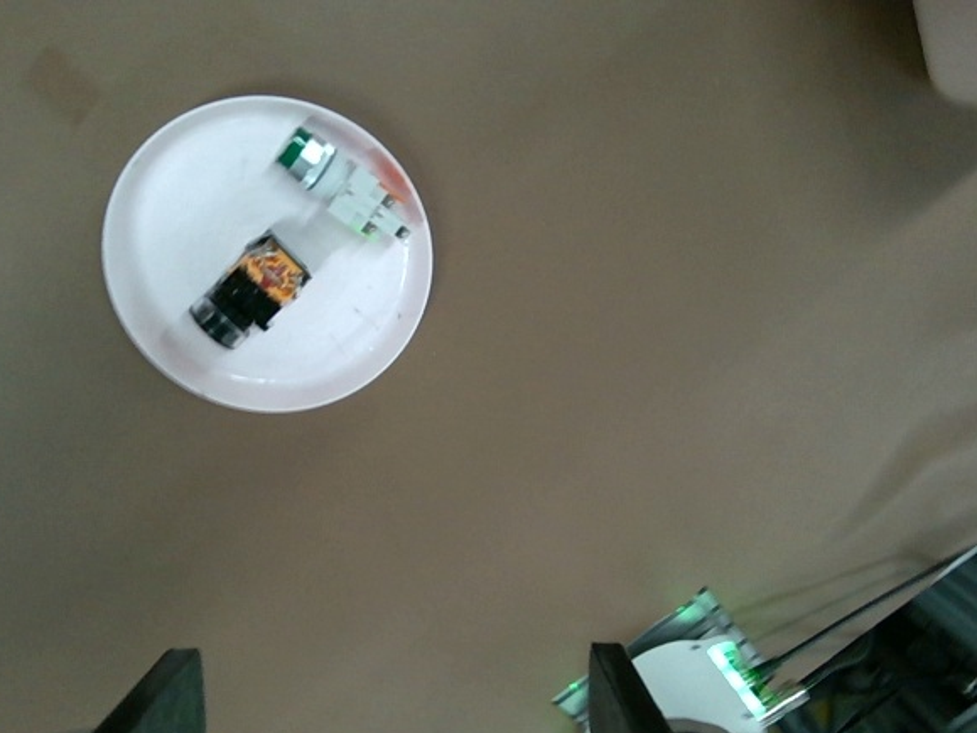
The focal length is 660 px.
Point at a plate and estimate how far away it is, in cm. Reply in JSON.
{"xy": [203, 186], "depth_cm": 36.5}
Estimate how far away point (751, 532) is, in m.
0.624
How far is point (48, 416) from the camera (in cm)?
39.9
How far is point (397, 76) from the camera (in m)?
0.367
